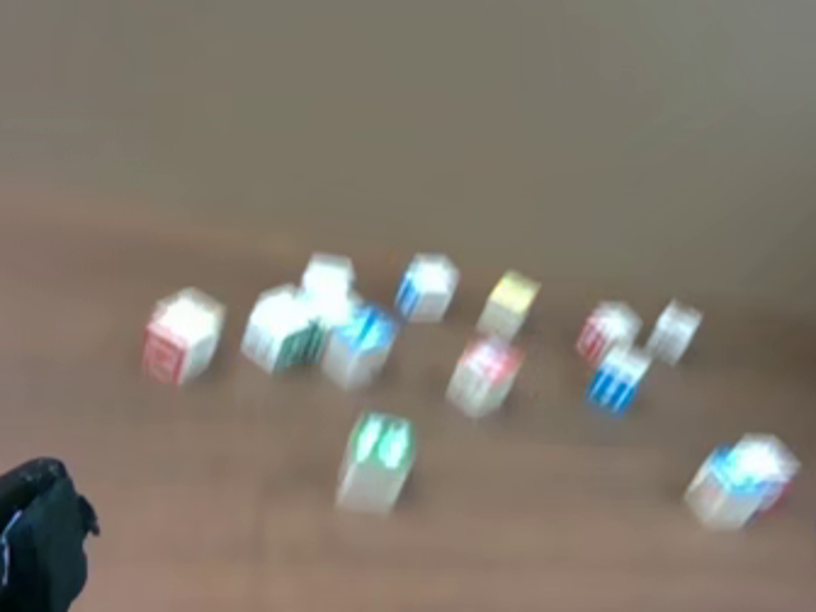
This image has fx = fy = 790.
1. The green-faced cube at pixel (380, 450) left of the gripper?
yes
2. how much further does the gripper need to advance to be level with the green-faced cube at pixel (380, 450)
244 mm
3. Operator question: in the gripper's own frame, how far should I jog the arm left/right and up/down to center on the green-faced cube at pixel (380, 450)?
44 mm left, 215 mm down
